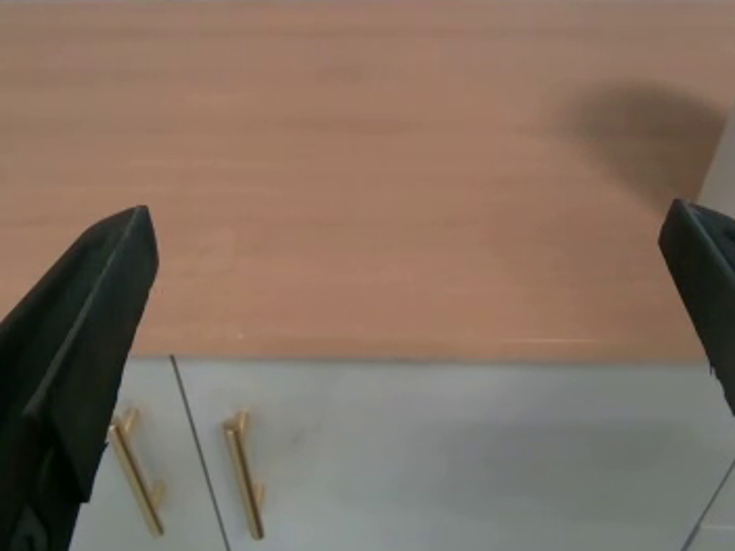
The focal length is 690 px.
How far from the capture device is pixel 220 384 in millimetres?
472

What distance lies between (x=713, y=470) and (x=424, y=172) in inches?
12.99

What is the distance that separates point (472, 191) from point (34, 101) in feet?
1.46

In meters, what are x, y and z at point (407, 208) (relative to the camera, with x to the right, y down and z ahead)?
(0.030, -0.052, 0.531)

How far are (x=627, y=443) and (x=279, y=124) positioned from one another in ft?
1.31

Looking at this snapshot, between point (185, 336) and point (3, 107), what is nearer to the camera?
point (185, 336)

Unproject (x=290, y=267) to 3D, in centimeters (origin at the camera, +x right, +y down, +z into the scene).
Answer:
(-5.4, -0.6, 47.8)

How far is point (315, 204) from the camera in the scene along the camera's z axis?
533 mm

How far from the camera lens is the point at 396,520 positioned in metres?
0.61

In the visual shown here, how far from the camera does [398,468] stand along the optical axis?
54.6 cm

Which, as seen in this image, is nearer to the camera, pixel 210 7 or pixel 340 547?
pixel 340 547

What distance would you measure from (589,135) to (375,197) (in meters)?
0.22

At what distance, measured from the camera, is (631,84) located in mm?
699

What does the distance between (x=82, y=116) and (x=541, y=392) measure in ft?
1.60

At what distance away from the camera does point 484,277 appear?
468mm

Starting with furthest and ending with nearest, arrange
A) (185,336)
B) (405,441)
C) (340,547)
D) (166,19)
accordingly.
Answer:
1. (166,19)
2. (340,547)
3. (405,441)
4. (185,336)

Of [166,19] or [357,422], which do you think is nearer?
[357,422]

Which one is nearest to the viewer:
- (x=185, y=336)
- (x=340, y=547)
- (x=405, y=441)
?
(x=185, y=336)

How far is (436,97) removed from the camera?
67.4 cm

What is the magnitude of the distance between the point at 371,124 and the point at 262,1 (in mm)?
365

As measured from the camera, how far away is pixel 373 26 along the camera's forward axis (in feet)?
2.70

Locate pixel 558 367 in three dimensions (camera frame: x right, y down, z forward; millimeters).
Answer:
(124, 60, 453)

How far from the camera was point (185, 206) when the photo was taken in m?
0.53
